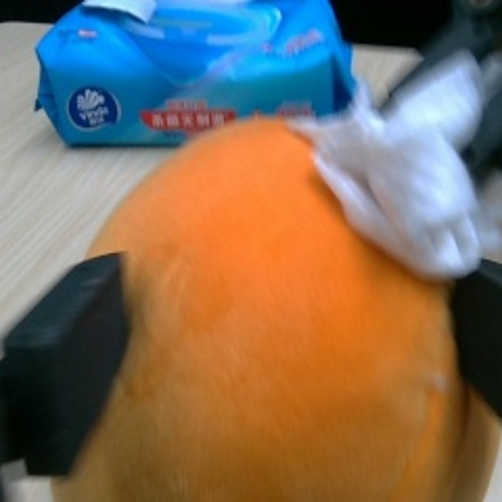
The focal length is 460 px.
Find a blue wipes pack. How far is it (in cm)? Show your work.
Location: (170, 70)
Endpoints: (40, 74), (349, 67)
Span in the image = sqrt((349 - 40)^2 + (74 - 67)^2) = 309 px
Real span ≈ 19.3 cm
Depth = focal length * real span / span in the image = 460 * 19.3 / 309 = 28.7 cm
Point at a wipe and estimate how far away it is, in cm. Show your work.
Location: (392, 172)
Endpoints: (393, 109), (467, 273)
Span in the image = sqrt((467 - 393)^2 + (273 - 109)^2) = 180 px
Real span ≈ 3.5 cm
Depth = focal length * real span / span in the image = 460 * 3.5 / 180 = 8.9 cm
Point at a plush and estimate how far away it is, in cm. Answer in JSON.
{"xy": [291, 398], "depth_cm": 7.2}
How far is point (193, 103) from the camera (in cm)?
28.1
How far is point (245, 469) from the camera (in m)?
0.07
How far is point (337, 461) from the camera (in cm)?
7.1
